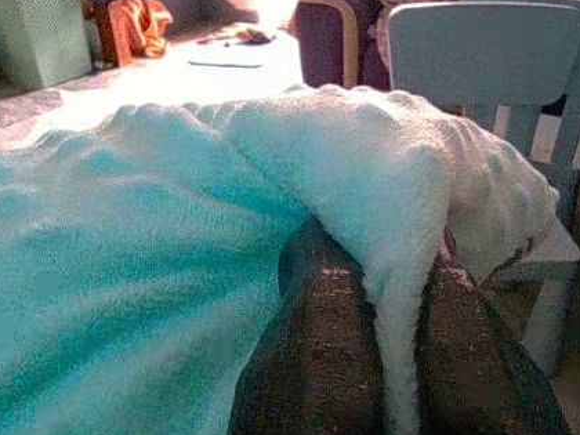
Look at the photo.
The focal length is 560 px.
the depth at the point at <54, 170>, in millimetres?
roughly 134 millimetres
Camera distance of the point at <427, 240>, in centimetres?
roughly 7.1 centimetres
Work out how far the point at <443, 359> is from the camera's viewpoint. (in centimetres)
roughly 6.1 centimetres
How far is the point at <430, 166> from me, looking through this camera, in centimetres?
roughly 7.9 centimetres
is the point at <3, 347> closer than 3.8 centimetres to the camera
no
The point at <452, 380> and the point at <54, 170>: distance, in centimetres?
roughly 10.7 centimetres
